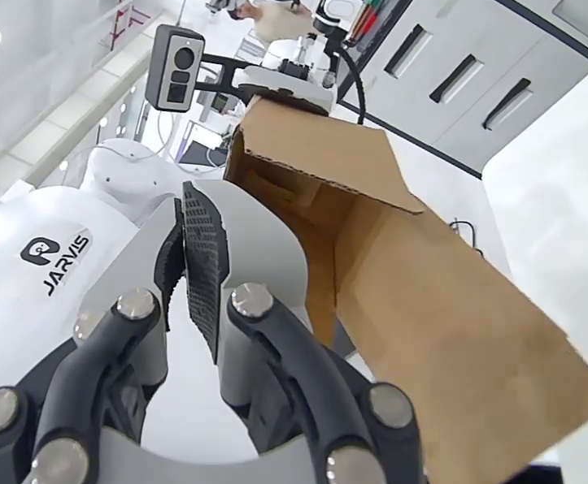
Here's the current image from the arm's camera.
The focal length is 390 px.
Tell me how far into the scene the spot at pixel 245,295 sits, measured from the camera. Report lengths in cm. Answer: 8.4
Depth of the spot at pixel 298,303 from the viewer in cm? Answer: 9.6
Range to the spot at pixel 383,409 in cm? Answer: 7.6
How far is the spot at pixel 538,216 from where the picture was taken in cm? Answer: 58.7
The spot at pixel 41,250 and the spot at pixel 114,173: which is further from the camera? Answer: spot at pixel 114,173
